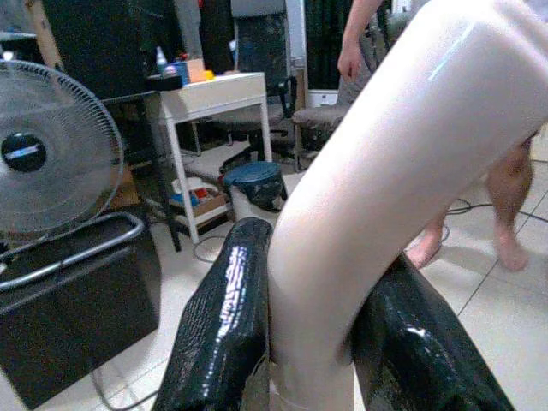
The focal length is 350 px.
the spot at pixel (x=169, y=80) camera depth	1205 millimeters.
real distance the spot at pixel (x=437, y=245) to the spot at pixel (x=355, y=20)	804 millimeters.
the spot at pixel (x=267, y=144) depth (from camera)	1670 millimeters.
